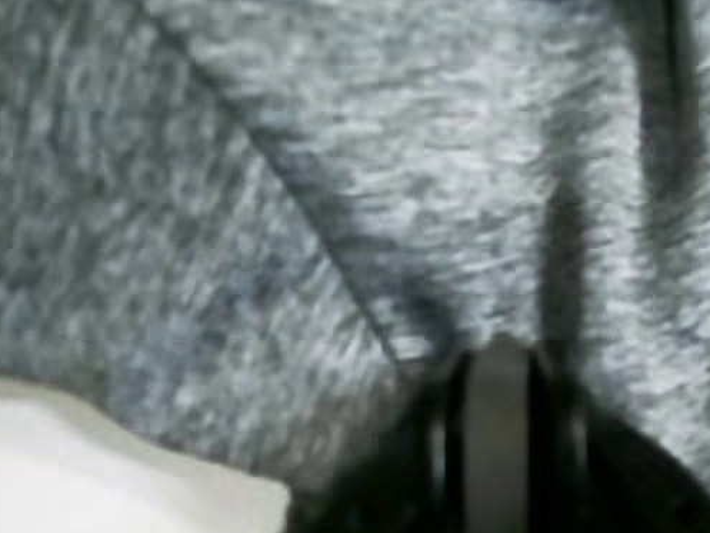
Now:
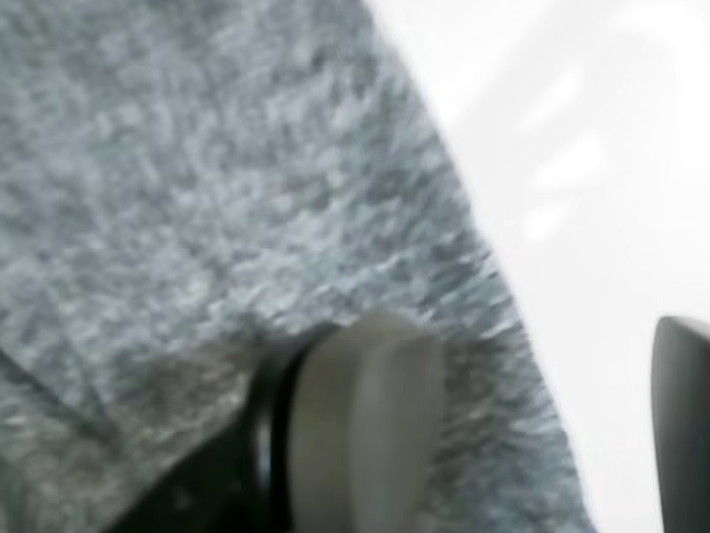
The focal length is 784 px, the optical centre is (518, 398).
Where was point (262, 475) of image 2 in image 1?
on the gripper
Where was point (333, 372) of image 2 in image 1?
moved
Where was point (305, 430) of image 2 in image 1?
moved
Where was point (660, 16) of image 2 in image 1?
out of view
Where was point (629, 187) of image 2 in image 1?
out of view
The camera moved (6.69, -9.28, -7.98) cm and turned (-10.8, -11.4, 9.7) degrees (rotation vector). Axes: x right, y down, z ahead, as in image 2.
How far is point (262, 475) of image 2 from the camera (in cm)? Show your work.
Same point in image 1: it moves with the camera, so can't triangulate
Depth by eye: about 8.3 cm
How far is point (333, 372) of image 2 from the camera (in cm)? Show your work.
Same point in image 1: it moved, so can't triangulate
Depth by eye: about 8.7 cm
